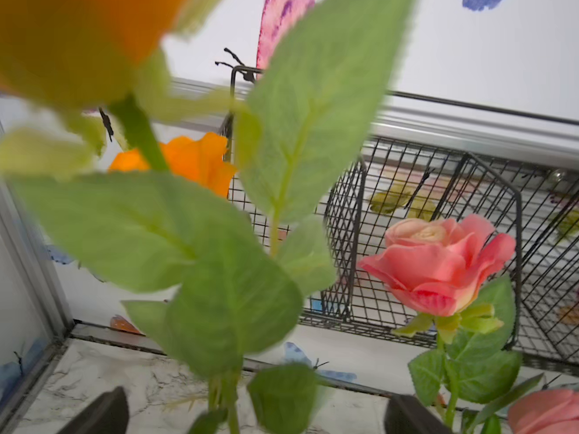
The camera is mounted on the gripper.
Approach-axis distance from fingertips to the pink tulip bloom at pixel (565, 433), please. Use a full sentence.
To be level with the pink tulip bloom at pixel (565, 433), the gripper must still advance 34 millimetres.
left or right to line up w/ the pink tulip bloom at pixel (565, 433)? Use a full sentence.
Horizontally, the pink tulip bloom at pixel (565, 433) is offset from the gripper to the right.
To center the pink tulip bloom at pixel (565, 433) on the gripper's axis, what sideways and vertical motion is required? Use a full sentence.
Aligning the claw with the pink tulip bloom at pixel (565, 433) in gripper coordinates takes 165 millimetres to the right and 68 millimetres down.
